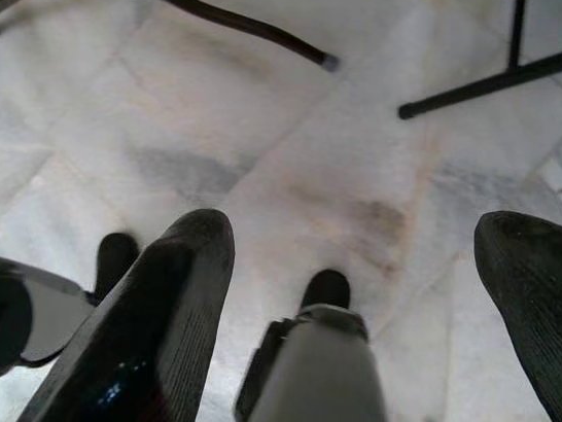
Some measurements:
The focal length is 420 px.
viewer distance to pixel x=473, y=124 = 0.63 m
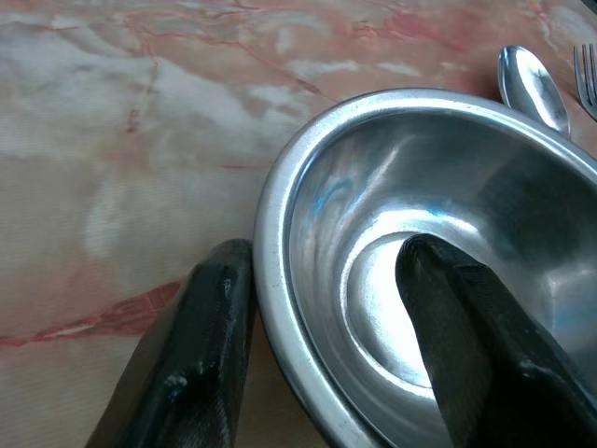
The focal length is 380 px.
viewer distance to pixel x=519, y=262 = 0.14 m
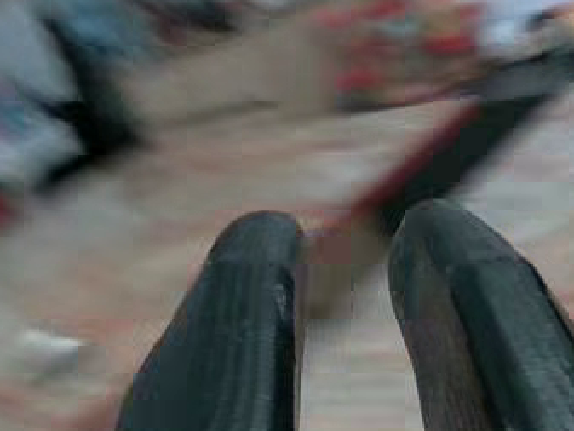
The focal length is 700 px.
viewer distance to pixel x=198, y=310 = 0.07 m
